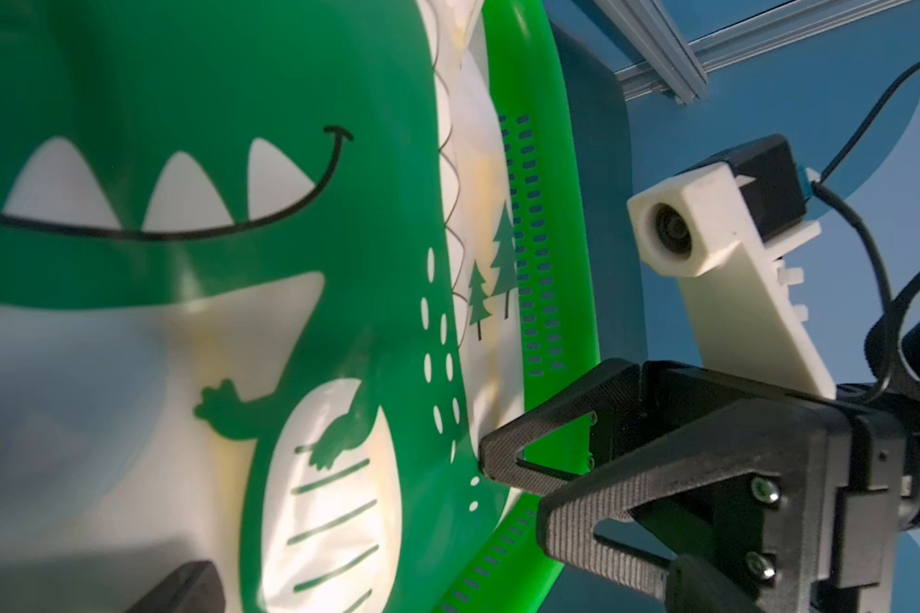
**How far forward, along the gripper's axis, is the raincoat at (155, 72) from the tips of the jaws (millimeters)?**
About 30 millimeters along the axis.

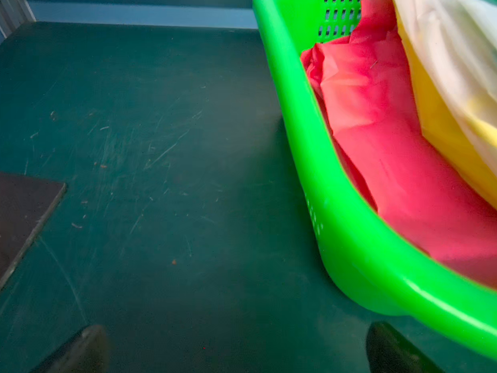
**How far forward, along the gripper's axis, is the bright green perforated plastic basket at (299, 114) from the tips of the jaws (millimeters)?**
About 40 millimeters along the axis.

